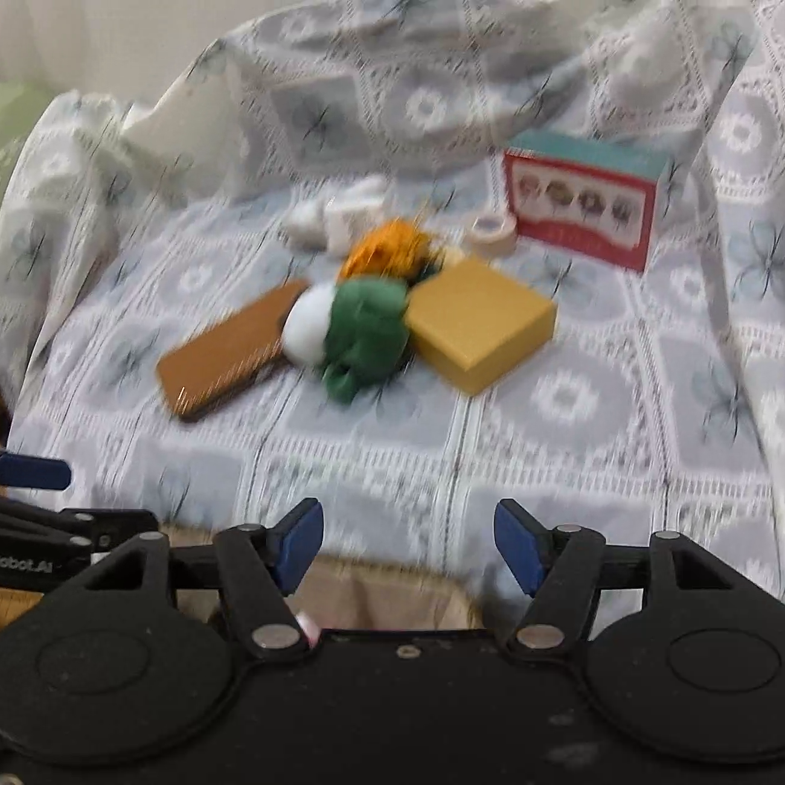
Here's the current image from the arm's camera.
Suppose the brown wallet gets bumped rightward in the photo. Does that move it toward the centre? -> yes
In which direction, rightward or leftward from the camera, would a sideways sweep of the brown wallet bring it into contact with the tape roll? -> rightward
